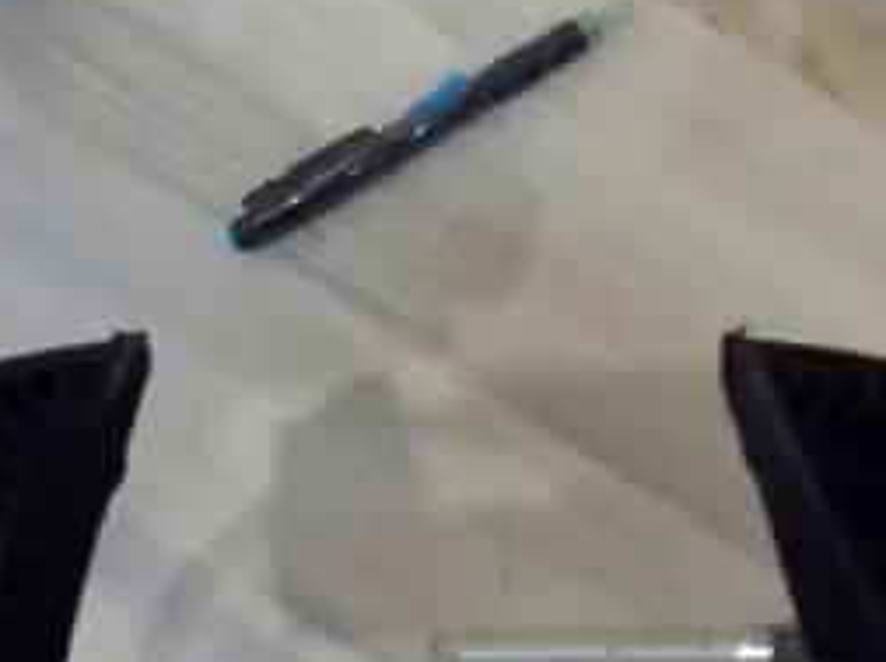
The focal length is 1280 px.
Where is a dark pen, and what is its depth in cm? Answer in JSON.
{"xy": [327, 180], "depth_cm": 40.1}
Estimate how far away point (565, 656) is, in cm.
39.6
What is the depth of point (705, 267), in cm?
40.5
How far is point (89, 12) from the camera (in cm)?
41.6
